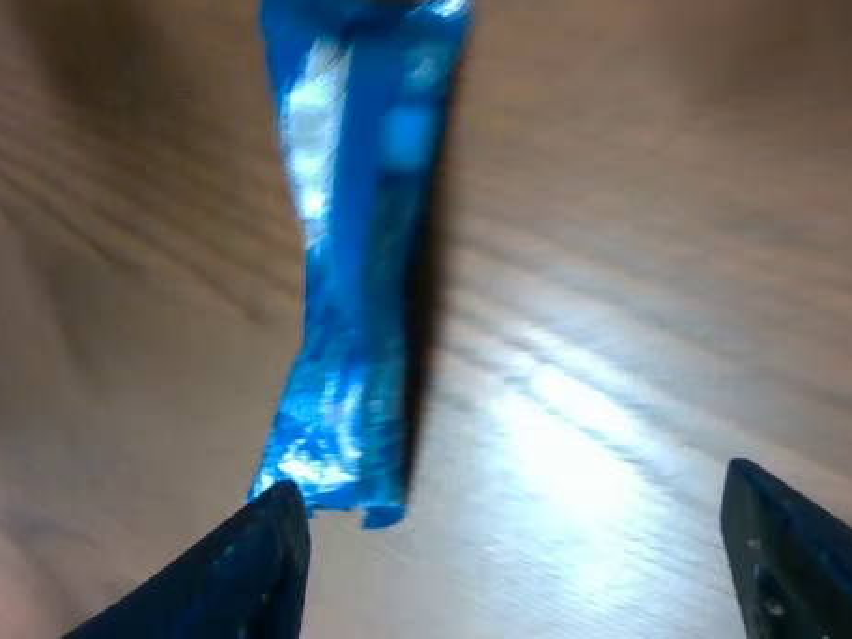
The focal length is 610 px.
> How far must the arm move sideways so the gripper is aligned with the blue Oreo pack? Measure in cm. Round it.
4 cm to the left.
> How far ahead along the tool axis is the blue Oreo pack from the TCP? Measure in cm. Round it.
About 12 cm.
> Do the fingers need to come up or go down in the wrist cam's view to aim at the blue Oreo pack?
Up.
